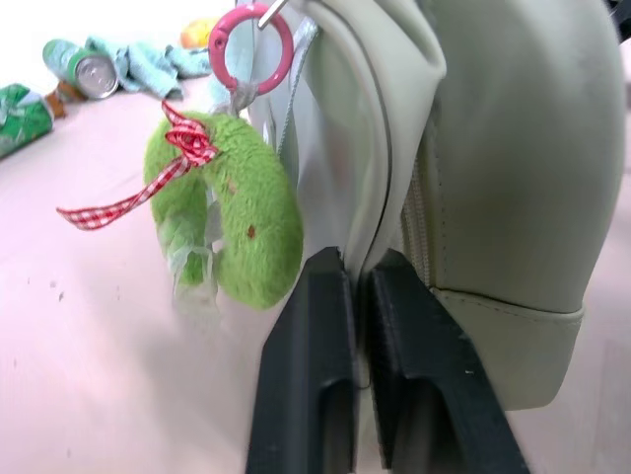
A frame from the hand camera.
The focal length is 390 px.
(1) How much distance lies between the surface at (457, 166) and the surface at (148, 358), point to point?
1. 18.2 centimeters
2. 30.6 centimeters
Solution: 1
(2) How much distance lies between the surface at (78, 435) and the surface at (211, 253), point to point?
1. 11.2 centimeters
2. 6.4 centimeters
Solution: 1
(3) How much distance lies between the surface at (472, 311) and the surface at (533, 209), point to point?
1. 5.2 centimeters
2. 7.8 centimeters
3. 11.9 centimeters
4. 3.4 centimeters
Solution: 4
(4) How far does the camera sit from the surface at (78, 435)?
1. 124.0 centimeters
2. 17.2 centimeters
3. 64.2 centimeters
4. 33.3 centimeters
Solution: 2
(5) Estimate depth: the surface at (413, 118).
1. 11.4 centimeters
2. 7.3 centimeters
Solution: 2
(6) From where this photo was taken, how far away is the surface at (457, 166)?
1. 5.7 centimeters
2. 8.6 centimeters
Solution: 2
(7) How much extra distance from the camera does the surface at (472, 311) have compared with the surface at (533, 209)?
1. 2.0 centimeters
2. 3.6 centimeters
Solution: 1
